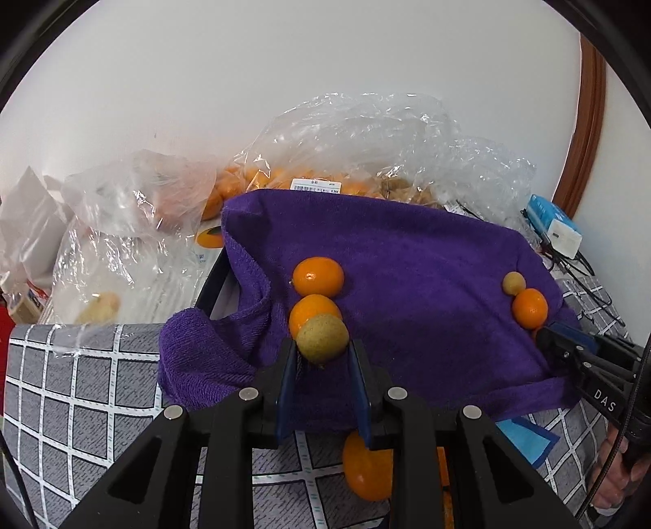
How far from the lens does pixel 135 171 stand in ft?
0.606

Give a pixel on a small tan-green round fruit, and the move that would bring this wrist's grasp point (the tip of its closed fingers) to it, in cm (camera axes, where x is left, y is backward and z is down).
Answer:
(322, 338), offset (0.0, 2.2, -1.0)

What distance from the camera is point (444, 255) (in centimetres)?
23.9

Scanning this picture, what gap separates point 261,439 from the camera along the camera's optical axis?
0.063m

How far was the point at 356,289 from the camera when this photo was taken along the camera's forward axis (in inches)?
7.60

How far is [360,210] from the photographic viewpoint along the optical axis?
242 millimetres

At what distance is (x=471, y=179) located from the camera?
0.299m

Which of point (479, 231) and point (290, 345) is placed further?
point (479, 231)

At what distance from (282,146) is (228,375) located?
0.257 metres

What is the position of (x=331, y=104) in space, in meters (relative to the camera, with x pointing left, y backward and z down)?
(-0.012, -0.245, -0.212)

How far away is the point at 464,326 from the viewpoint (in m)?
0.174

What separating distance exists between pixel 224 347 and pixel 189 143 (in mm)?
326

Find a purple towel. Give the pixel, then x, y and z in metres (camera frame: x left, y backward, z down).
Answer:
[407, 260], at (-0.080, -0.226, -0.020)

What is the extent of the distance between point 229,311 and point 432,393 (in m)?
0.142

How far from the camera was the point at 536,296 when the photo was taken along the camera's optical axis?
0.545 ft

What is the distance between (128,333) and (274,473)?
13.6 centimetres

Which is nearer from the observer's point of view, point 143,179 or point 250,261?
point 250,261

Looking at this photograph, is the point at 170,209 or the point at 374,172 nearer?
the point at 170,209

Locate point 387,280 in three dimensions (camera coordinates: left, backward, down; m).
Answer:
(-0.055, -0.204, -0.001)
